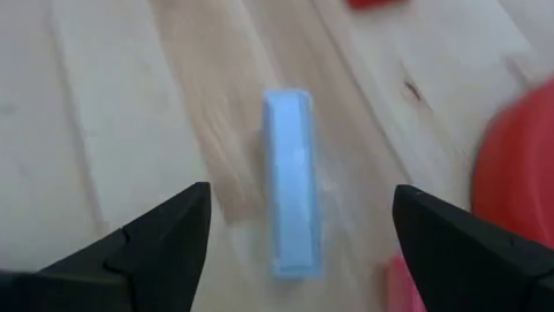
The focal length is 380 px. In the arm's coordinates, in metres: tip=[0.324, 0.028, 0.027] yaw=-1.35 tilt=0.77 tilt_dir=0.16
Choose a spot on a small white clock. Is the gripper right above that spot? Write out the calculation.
Small white clock: pixel (291, 182)
Spot straight below the gripper: (302, 205)
Gap right in the image ≈ -0.004 m
Gap up in the image ≈ 0.007 m
Image right, in the arm's axes = (cos(yaw), sin(yaw)) = (cos(-1.35), sin(-1.35)) = (0.219, -0.976)
Image up, in the arm's axes = (-sin(yaw), cos(yaw)) = (0.976, 0.219)
Move = gap right · image right + gap up · image up = -0.004 · (0.219, -0.976) + 0.007 · (0.976, 0.219) = (0.006, 0.005) m
New position = tip + move = (0.324, 0.028) + (0.006, 0.005) = (0.330, 0.033) m
Distance to move = √(0.006² + 0.005²) = 0.008 m
Lined up (within 0.02 m)? 0.008 < 0.02, so yes
